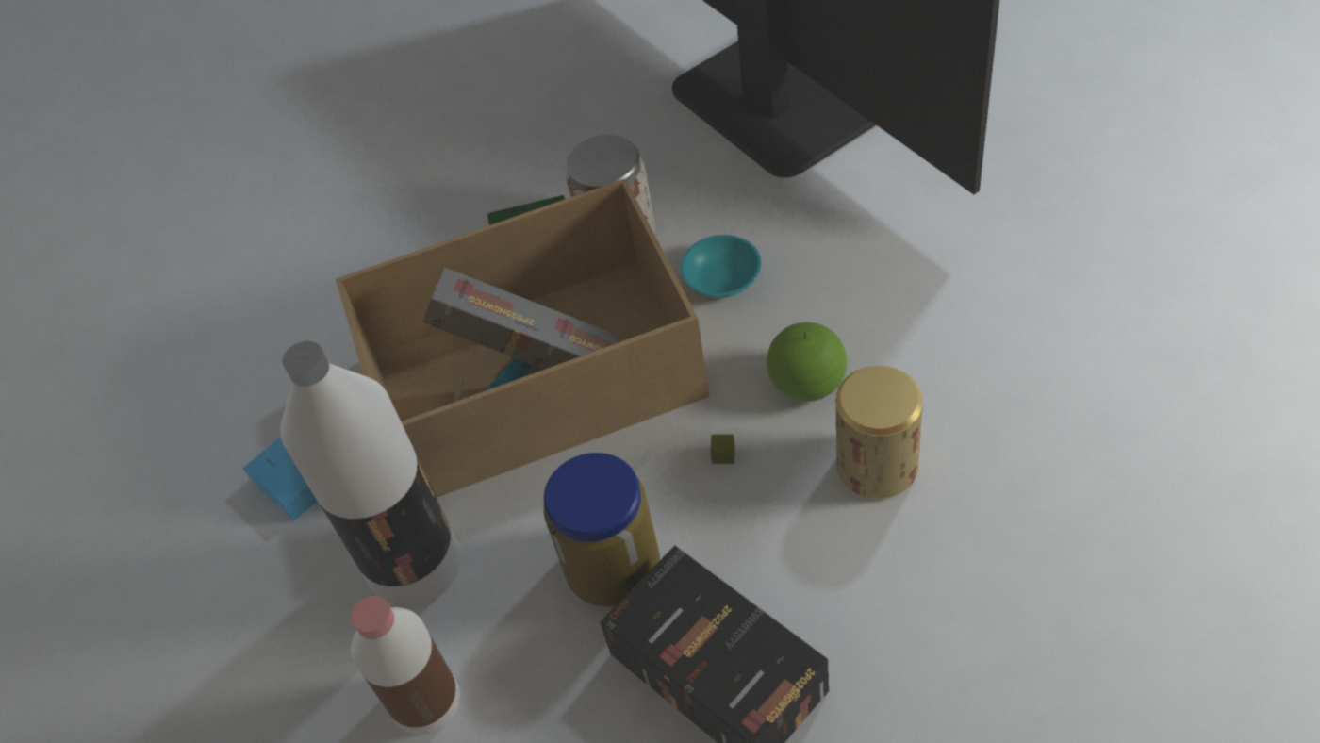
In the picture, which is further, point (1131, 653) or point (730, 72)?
point (730, 72)

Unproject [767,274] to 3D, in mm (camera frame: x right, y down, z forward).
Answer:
(112, -101, 1374)

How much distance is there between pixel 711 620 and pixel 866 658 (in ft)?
0.461

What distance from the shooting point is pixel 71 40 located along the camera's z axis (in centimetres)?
176.8

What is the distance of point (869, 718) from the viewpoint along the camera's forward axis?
3.518 ft

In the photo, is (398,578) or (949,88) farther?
(949,88)

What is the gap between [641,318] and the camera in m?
1.354

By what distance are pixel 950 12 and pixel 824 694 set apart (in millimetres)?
606

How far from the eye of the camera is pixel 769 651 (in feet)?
3.444

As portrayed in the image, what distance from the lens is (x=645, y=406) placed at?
1.263 metres

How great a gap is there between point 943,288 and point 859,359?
0.123 meters

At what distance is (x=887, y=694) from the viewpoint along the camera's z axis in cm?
108.3

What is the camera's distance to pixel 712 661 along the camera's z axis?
1.050m

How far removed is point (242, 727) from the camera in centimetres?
113.2

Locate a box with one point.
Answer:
[715,653]

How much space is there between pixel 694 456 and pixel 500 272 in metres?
0.282

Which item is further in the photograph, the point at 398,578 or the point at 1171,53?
the point at 1171,53

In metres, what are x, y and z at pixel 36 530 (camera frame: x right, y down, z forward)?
(-0.607, 0.155, 1.284)
